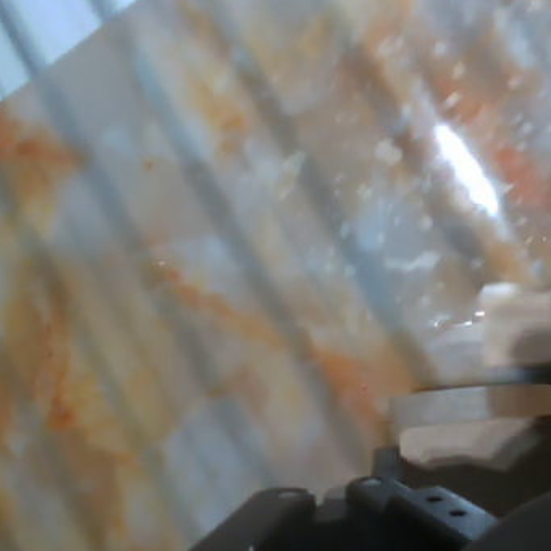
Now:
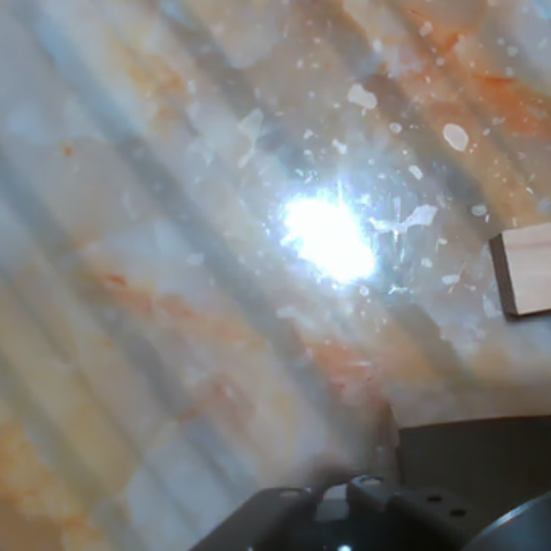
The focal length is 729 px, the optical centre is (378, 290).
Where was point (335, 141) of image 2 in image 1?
[361, 186]
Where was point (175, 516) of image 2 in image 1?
[199, 467]
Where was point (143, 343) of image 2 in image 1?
[189, 330]
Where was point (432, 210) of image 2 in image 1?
[436, 256]
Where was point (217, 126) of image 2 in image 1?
[266, 162]
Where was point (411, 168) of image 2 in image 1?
[423, 218]
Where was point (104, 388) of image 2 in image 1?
[156, 360]
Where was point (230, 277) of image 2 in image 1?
[262, 288]
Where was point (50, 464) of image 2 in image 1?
[112, 411]
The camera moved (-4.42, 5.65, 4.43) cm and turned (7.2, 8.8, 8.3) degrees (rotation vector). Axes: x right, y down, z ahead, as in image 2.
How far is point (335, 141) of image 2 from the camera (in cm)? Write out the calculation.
In image 1: (361, 186)
Lens distortion: small
With the camera's turn undone = (361, 186) rotated by (-7.2, -8.8, -8.3) degrees = (240, 289)
Parallax in y = 289 - 141 = 148 px
Pixels from centre = 289 - 290 = -1 px
Depth = (focal length * move down - pixels from centre * move ahead) / parallax = (729 * 5.65 - (-1) * 4.43) / 148 = (4118.85 - (-4.43)) / 148 = 4123.28 / 148 = 27.9 cm
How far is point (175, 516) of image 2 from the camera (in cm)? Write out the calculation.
In image 1: (199, 467)
Lens distortion: small
With the camera's turn undone = (199, 467) rotated by (-7.2, -8.8, -8.3) degrees = (102, 615)
Parallax in y = 615 - 516 = 99 px
Pixels from centre = 615 - 290 = 325 px
Depth = (focal length * move down - pixels from centre * move ahead) / parallax = (729 * 5.65 - 325 * 4.43) / 99 = (4118.85 - 1439.75) / 99 = 2679.1 / 99 = 27.1 cm
